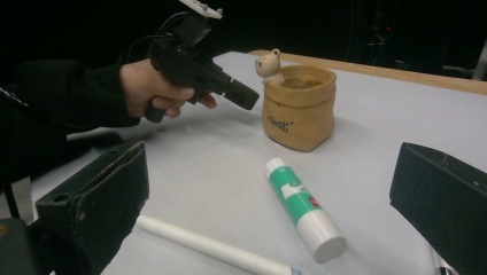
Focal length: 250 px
Out of the white pen at <246, 260> and the tan cup at <298, 118>, closest to the camera is the white pen.
The real-world distance between the tan cup at <298, 118> and the white pen at <246, 260> is approximately 14.6 cm.
From the image, the width of the tan cup at <298, 118> is estimated at 7.5 cm.
